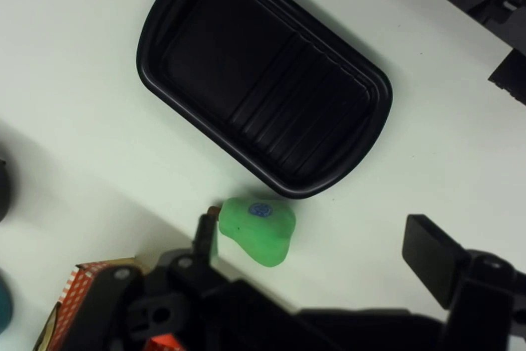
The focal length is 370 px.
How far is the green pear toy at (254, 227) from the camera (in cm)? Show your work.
Physical size ≈ 6.0 cm
Endpoints: (247, 254), (263, 199)
Size in the image = sqrt((263 - 247)^2 + (254 - 199)^2) = 57 px
Distance from the camera = focal length * physical size / size in the image = 370 * 6.0 / 57 = 38.9 cm
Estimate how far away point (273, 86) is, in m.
0.393
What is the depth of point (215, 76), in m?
0.402
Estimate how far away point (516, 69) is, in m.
0.354
